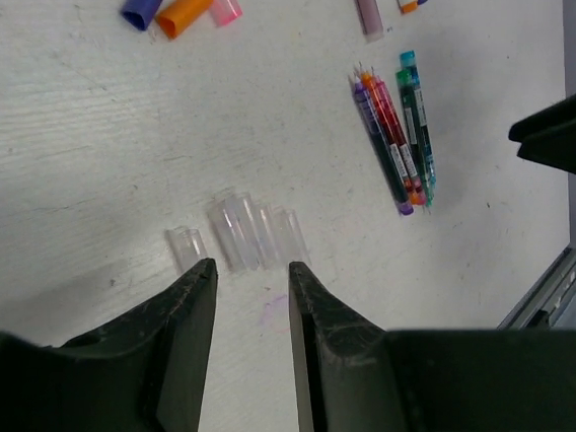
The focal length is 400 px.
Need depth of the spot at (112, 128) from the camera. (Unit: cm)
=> About 17.7 centimetres.
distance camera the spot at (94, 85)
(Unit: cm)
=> About 17.0 centimetres.
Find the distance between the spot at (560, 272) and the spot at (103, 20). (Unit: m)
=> About 0.714 metres.
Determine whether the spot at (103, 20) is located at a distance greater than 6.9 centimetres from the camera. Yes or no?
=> Yes.
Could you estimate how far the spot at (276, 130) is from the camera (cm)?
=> About 24.1 centimetres.
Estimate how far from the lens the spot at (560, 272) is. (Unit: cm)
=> About 64.2 centimetres.
